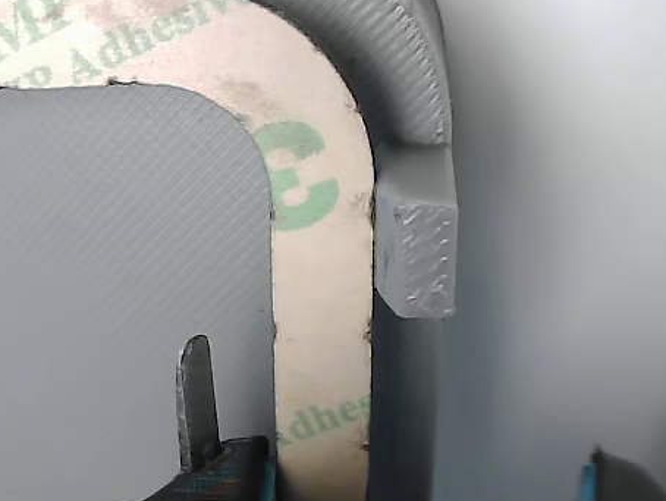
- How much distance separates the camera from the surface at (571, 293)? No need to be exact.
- It's 18 cm away.
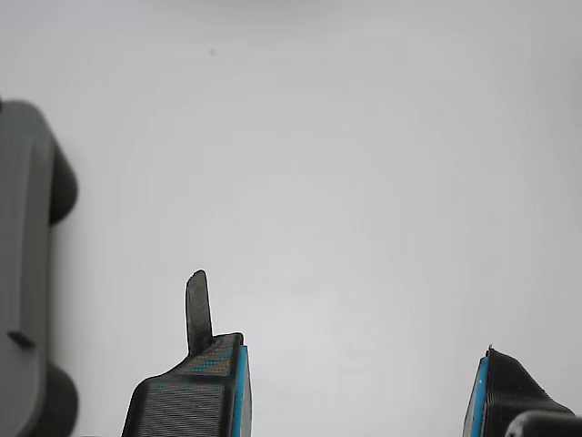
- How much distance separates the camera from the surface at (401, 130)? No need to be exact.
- It's 34 cm away.
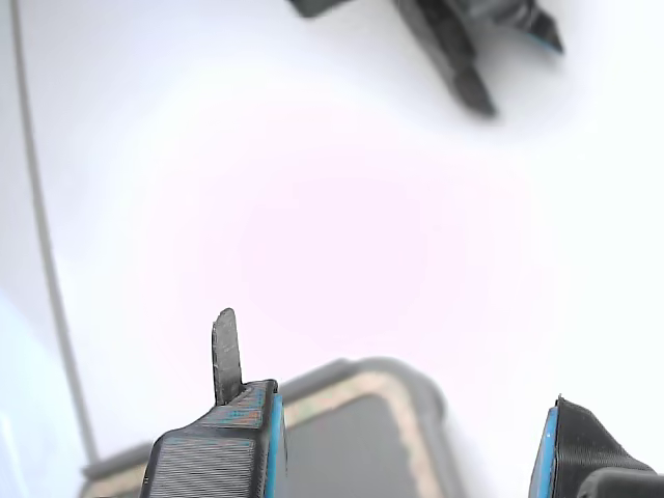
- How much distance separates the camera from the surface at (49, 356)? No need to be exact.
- It's 52 cm away.
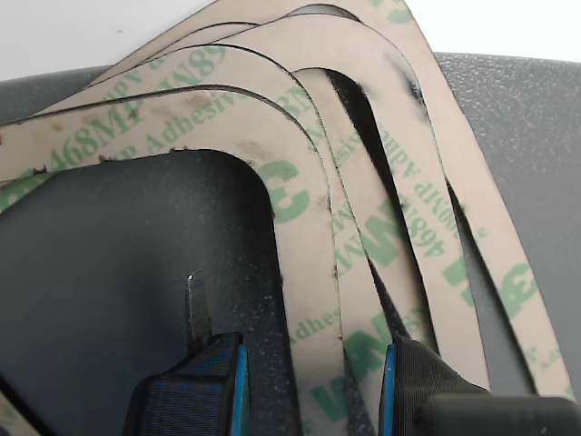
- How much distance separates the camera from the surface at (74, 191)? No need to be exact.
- It's 14 cm away.
